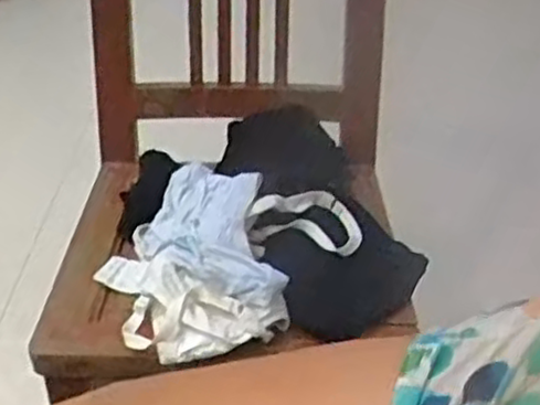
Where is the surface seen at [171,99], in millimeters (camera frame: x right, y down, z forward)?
(-122, -128, 973)

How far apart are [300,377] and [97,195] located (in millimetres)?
710

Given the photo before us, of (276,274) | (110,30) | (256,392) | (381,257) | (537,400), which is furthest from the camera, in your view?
(110,30)

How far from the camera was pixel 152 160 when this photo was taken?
38.52 inches

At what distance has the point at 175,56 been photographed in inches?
47.75

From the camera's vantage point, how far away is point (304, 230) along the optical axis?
0.85 metres

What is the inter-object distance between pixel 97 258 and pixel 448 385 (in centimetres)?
61.5

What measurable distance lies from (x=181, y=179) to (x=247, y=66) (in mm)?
176

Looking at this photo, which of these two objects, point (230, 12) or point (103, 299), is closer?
point (103, 299)

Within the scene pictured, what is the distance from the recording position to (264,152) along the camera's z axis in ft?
3.18

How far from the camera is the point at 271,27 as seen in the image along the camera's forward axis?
3.201ft

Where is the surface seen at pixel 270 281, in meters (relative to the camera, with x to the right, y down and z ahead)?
(0.000, 0.074, 0.723)

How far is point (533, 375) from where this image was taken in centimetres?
25.1

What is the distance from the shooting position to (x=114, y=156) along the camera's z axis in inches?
38.86

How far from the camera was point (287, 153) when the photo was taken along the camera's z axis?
955 mm

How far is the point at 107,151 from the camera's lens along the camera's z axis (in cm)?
99.2

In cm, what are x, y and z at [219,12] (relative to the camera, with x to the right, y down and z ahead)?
(-6.2, -23.0, 95.0)

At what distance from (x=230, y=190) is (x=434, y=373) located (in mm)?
607

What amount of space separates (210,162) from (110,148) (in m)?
0.13

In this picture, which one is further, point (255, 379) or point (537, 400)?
point (255, 379)

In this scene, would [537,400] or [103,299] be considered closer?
[537,400]

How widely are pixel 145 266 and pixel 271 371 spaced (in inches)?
20.19

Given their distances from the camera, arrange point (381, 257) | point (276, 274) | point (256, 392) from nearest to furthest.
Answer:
point (256, 392) → point (276, 274) → point (381, 257)
